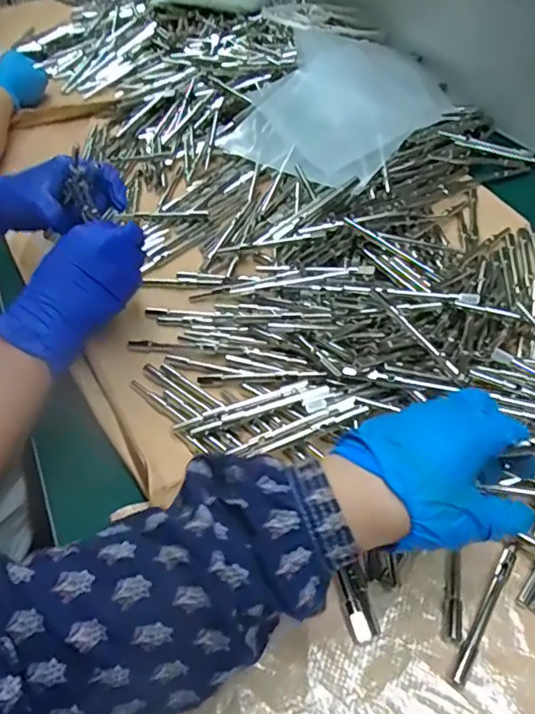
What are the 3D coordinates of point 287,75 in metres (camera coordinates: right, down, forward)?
(0.027, -0.376, 0.747)

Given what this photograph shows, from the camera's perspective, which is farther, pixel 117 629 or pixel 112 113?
pixel 112 113

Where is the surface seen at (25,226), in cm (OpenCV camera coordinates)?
(-24.3, -13.0, 55.9)

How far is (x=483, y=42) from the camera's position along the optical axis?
0.763m

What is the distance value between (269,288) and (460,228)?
0.219 m

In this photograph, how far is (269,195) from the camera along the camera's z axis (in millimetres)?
638

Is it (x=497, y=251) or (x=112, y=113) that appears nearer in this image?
(x=497, y=251)

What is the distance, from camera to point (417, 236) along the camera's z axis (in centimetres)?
55.6

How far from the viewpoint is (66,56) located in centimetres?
99.7

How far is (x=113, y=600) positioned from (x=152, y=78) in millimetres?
858

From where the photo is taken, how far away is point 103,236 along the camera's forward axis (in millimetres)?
465

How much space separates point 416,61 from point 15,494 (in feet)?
2.407

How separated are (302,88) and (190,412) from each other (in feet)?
1.592

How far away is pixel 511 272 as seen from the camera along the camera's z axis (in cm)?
53.1

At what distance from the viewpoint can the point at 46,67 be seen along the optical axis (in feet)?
3.096

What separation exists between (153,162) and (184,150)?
0.045 m

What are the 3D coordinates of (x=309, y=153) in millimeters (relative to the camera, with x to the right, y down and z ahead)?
(49, -236, 648)

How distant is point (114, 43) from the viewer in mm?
995

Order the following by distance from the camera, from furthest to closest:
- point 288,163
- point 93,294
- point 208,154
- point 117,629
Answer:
point 208,154
point 288,163
point 93,294
point 117,629

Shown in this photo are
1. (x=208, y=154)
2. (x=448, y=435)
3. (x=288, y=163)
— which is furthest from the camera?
(x=208, y=154)

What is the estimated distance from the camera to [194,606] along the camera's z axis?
0.263 m

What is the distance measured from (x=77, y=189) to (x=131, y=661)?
1.283ft
